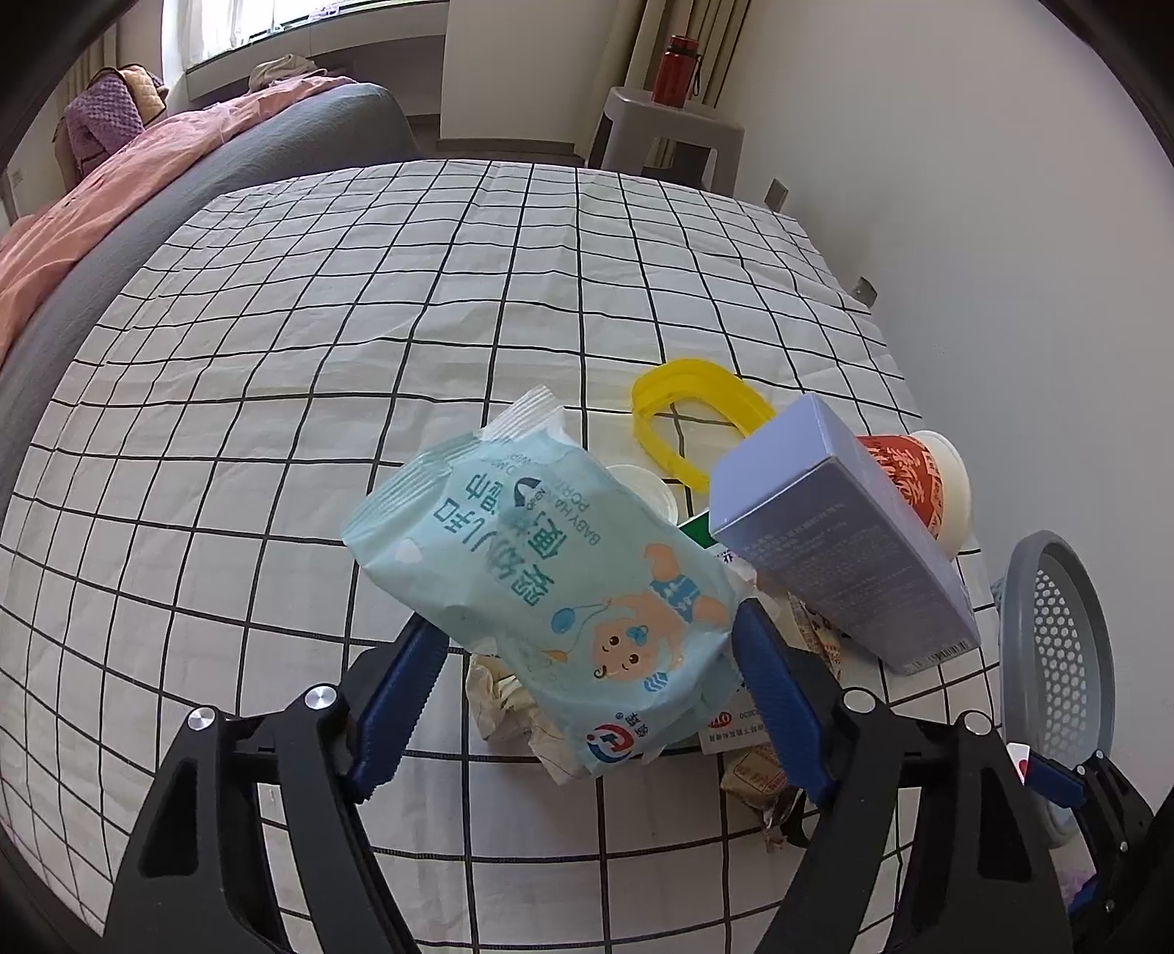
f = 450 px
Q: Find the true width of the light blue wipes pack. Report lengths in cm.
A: The light blue wipes pack measures 4.7 centimetres across.
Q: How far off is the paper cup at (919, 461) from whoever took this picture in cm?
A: Measured from the camera, the paper cup at (919, 461) is 15.6 centimetres away.
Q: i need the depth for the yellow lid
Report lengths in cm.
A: Looking through the camera, the yellow lid is about 22.6 centimetres away.
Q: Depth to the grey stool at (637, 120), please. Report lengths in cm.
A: Measured from the camera, the grey stool at (637, 120) is 65.6 centimetres away.
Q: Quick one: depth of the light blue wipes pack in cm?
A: The range from the camera to the light blue wipes pack is 9.3 centimetres.
